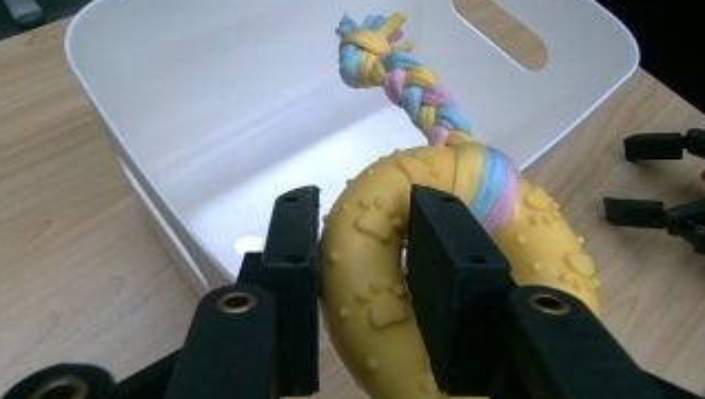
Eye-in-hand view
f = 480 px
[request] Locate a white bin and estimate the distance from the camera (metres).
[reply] x=189, y=100, 0.296 m
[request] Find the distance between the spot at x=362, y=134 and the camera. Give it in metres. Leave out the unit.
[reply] 0.391
